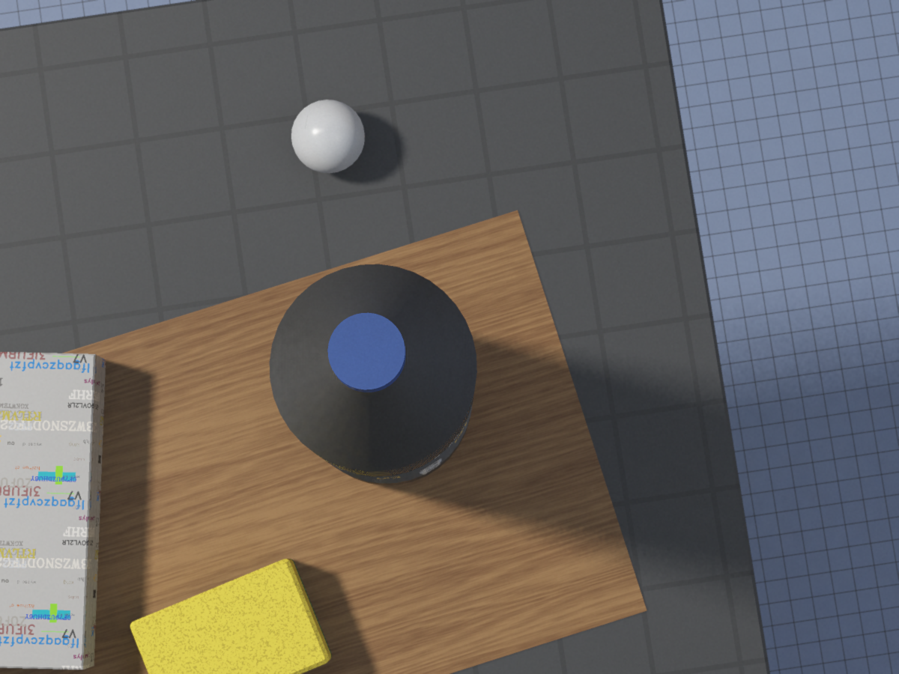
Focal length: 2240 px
Could you estimate how far the ball at (x=327, y=136) is from the camera?
A. 374 mm
B. 792 mm
C. 1153 mm
D. 544 mm
Answer:
C
Tell me the distance between the ball at (x=327, y=136) and the bottle at (x=375, y=373).
A. 563 mm
B. 311 mm
Answer:
B
Assess if the bottle at (x=375, y=373) is at a larger distance from the camera than the sponge at (x=237, y=628).
A. Yes
B. No
Answer:
B
how far away is pixel (x=283, y=343) from the camera in this shot
A. 937 mm
B. 1533 mm
Answer:
A
How far is pixel (x=565, y=337) from where the picture was taken?
A. 1182 mm
B. 598 mm
Answer:
A
Looking at this photo, what's the depth of pixel (x=75, y=132)?
A. 1192 mm
B. 2516 mm
C. 564 mm
D. 5313 mm
Answer:
A
